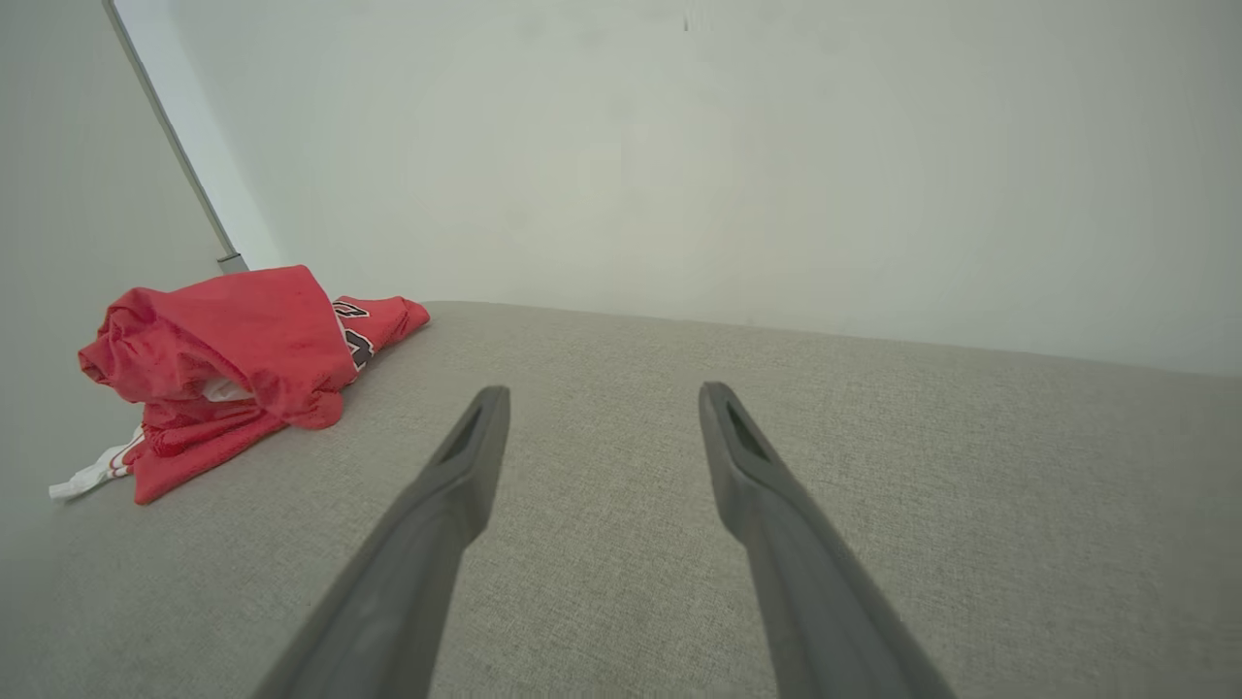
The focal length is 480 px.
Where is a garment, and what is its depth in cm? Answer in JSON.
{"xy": [223, 359], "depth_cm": 31.9}
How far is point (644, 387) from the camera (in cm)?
32.8
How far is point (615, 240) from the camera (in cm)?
59.8
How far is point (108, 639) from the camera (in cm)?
22.9
